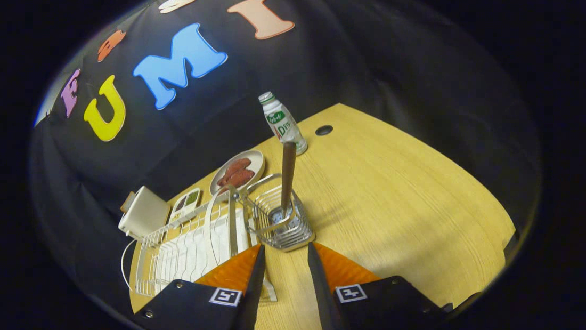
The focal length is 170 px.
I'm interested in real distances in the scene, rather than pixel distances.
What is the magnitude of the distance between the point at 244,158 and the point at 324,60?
0.52 m

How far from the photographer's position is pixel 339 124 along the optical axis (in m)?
0.51

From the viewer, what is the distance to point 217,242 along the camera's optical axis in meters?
0.32

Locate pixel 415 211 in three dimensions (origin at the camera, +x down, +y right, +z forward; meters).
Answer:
(0.071, 0.177, 0.196)

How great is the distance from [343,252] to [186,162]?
2.301ft

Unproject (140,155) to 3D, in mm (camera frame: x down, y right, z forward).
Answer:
(-67, -676, 556)

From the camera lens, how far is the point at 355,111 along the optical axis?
0.55 metres

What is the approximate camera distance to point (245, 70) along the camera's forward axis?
52.1 centimetres

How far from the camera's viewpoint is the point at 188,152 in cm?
62.7

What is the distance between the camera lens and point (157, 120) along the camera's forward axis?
20.56 inches

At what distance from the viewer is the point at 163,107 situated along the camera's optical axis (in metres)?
0.51

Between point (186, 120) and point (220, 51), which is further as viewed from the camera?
point (186, 120)

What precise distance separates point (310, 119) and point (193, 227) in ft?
1.92

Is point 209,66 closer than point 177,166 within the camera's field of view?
Yes

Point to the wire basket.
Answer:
(280,220)

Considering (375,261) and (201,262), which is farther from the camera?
(201,262)

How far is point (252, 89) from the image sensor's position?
56.7 centimetres

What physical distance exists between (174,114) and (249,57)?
37.0 centimetres

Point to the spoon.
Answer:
(287, 177)
